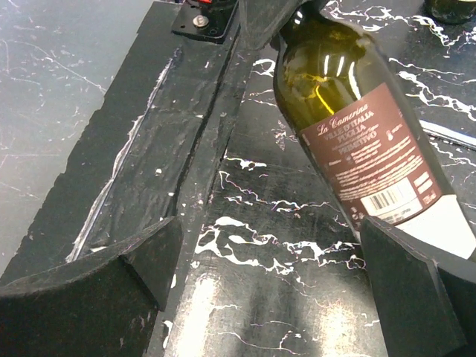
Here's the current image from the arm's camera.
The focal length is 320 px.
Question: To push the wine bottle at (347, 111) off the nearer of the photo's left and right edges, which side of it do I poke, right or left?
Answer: left

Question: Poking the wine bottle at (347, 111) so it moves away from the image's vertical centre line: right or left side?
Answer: left

